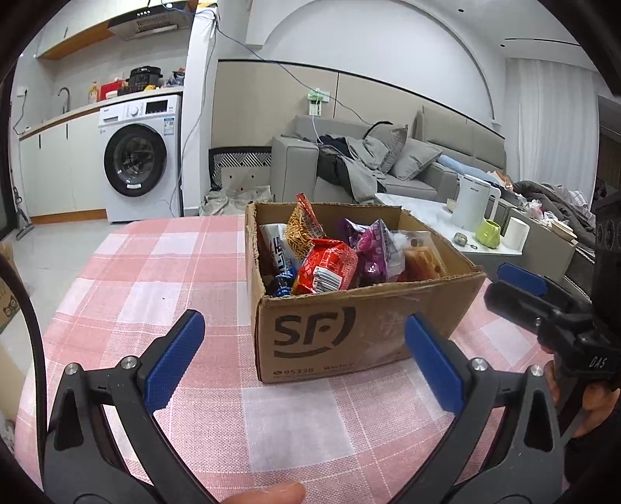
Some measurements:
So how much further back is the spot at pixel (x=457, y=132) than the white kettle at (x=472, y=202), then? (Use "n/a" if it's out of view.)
approx. 167 centimeters
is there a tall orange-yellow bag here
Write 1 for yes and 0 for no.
1
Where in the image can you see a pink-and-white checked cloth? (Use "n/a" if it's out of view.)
(x=163, y=271)
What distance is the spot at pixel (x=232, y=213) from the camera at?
approx. 214 centimeters
